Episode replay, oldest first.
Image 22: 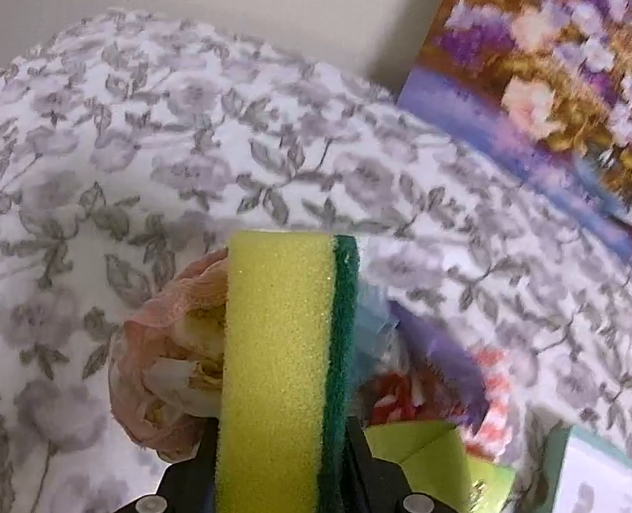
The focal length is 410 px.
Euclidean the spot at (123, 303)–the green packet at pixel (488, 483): 277 mm.
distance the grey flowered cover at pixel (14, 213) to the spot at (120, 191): 100 mm.
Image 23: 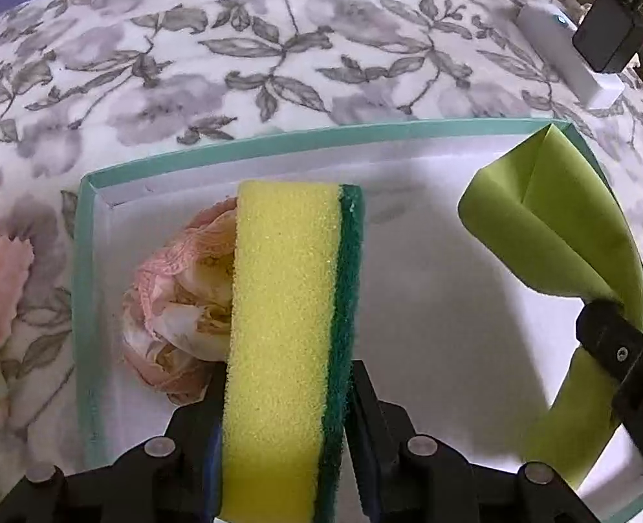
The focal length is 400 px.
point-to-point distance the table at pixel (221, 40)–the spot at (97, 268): 190 mm.
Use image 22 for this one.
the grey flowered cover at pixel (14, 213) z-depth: 285 mm.
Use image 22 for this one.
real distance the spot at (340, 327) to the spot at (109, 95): 444 mm.
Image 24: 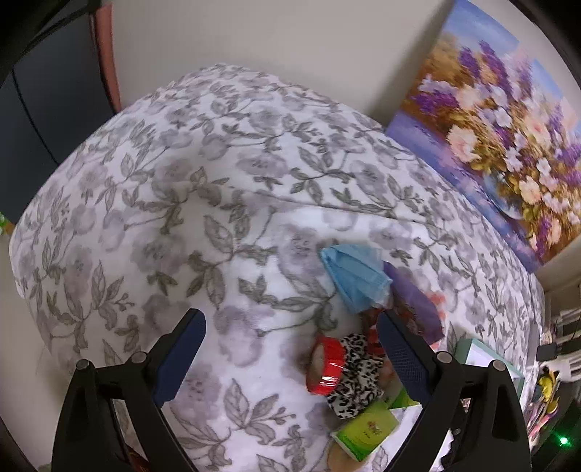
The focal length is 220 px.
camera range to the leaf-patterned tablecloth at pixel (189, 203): 257 mm.
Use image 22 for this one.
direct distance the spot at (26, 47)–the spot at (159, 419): 1005 mm.
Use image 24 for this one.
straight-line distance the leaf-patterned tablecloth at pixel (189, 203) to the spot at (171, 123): 199 mm.
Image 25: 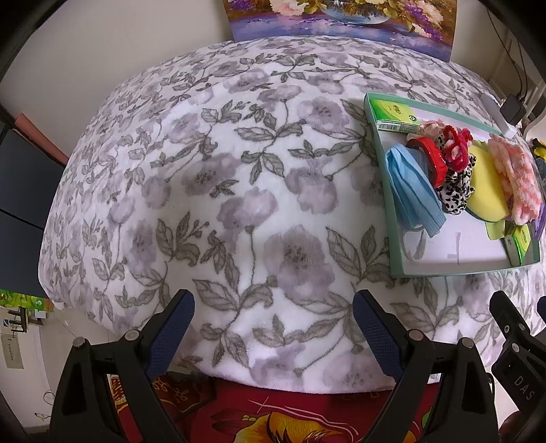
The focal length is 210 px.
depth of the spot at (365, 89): 249 mm.
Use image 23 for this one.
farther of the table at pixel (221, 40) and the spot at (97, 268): The table at pixel (221, 40).
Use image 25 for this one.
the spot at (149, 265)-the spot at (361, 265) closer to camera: The spot at (361, 265).
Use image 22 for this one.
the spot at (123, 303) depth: 270 mm.
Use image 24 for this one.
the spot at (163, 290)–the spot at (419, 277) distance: 328 mm.
